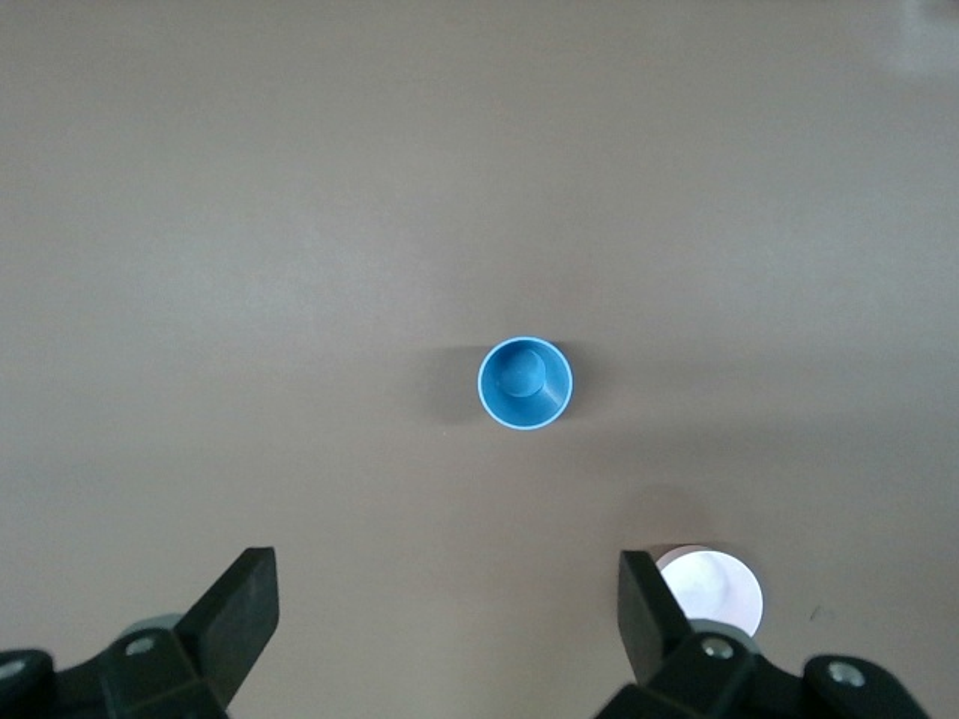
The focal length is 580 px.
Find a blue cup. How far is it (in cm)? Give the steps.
Pixel: (525, 382)
Endpoints: (478, 383), (571, 383)
Size in the image = 571 - 478 = 93 px
Real size: about 8.9 cm
Depth = focal length * real size / size in the image = 580 * 8.9 / 93 = 55.5 cm
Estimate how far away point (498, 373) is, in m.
0.61
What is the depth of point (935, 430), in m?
0.62
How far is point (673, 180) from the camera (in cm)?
60.2
